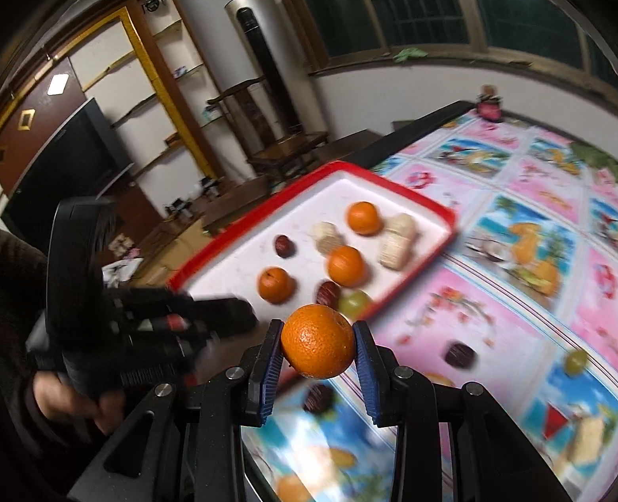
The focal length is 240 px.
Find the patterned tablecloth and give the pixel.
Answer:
(528, 237)

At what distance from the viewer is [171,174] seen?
65.90 inches

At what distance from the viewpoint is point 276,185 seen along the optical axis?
4.759 feet

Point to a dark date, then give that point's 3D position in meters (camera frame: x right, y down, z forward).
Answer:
(461,354), at (0.107, 0.071, 0.135)

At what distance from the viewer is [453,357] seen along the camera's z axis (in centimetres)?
13.8

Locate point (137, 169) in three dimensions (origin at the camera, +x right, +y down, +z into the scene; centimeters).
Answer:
(-135.0, -66.1, 149.4)

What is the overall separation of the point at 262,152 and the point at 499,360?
1685 millimetres

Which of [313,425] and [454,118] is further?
[454,118]

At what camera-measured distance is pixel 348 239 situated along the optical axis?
0.264m

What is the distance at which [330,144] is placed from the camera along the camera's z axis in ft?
4.062

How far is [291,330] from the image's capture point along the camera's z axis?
102 mm

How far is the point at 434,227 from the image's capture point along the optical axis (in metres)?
0.236

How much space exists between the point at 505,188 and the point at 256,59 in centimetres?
179.5

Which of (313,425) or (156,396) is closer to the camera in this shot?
(156,396)

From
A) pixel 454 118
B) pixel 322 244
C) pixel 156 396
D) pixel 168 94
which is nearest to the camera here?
pixel 156 396

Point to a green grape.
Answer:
(576,360)

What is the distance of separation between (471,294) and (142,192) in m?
2.110

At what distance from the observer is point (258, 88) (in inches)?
56.77

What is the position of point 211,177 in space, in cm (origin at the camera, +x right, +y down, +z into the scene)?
(-79.4, -60.5, 180.8)

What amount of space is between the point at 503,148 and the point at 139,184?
2136 millimetres
